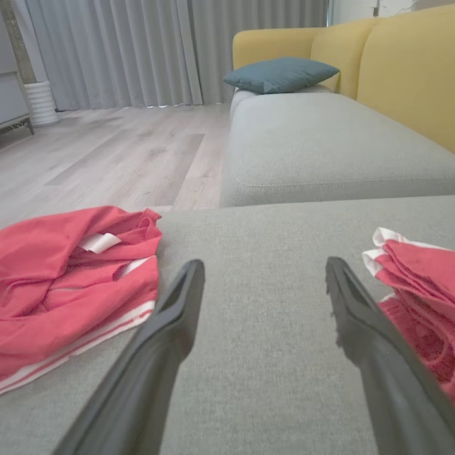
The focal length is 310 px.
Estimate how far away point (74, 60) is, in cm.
325.8
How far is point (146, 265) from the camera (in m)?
0.29
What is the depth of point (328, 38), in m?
1.97
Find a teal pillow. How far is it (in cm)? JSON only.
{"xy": [284, 74], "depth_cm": 157.0}
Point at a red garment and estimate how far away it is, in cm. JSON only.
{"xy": [28, 297], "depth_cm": 27.2}
